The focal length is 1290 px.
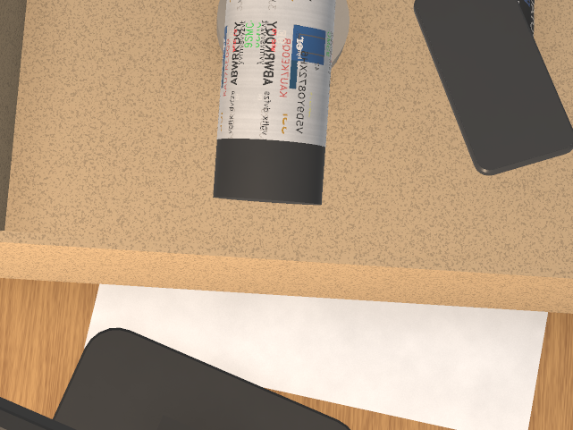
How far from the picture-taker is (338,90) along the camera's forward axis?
1.01m

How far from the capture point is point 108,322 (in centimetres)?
96.8

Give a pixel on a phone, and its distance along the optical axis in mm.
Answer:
(493, 78), 947 mm

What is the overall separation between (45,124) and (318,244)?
0.23 m

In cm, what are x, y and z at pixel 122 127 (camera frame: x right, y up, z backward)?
(-12.7, 6.8, -99.5)

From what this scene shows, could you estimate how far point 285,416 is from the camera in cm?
95.5

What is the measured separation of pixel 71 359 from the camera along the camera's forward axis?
0.96 metres

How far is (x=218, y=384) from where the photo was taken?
95.6cm

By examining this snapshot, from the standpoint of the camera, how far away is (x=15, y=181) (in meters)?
0.98

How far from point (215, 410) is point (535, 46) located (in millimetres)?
360

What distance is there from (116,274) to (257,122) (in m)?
0.16

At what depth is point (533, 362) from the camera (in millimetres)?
986

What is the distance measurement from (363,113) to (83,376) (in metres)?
0.30

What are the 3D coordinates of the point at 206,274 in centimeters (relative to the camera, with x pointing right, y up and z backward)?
(-5.6, -4.2, -89.7)

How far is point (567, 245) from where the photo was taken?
100.4 centimetres
